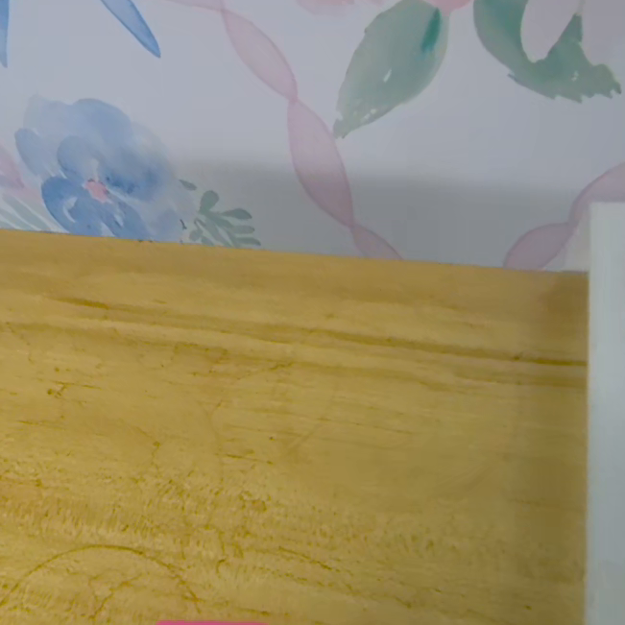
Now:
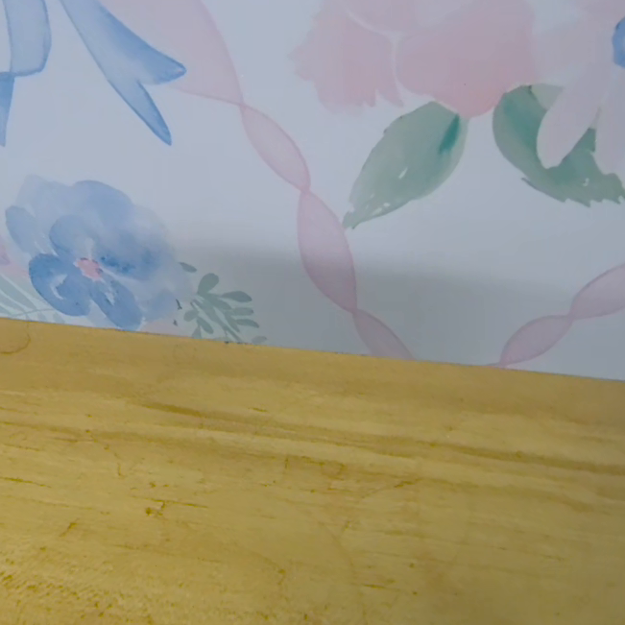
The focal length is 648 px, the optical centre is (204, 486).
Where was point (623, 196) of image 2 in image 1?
[615, 89]
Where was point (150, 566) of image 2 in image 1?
[44, 439]
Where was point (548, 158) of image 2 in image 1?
[534, 51]
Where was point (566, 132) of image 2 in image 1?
[551, 22]
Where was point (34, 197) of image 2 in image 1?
[39, 118]
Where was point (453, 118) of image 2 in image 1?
[433, 13]
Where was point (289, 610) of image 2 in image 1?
[157, 476]
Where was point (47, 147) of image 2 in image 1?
[46, 66]
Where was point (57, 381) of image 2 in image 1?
out of view
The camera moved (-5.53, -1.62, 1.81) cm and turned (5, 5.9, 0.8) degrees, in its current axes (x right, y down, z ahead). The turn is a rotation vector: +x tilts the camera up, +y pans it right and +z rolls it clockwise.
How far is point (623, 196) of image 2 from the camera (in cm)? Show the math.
In image 1: (615, 89)
Lens distortion: small, but non-square pixels can throw off triangulation
Estimated depth ≈ 35.4 cm
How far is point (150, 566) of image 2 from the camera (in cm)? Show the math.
In image 1: (44, 439)
Lens distortion: small
Corrected for the turn = (44, 439) rotated by (-5, -5.9, -0.8) degrees = (-29, 498)
Shift in x = -29 - 150 = -179 px
Pixels from centre = -29 - 204 = -233 px
Depth = (focal length · move right - pixels from centre · move ahead) / shift = (648 · (-5.53) - (-233) · 1.81) / (-179) = (-3583.44 - (-421.73)) / (-179) = -3161.71 / (-179) = 17.7 cm
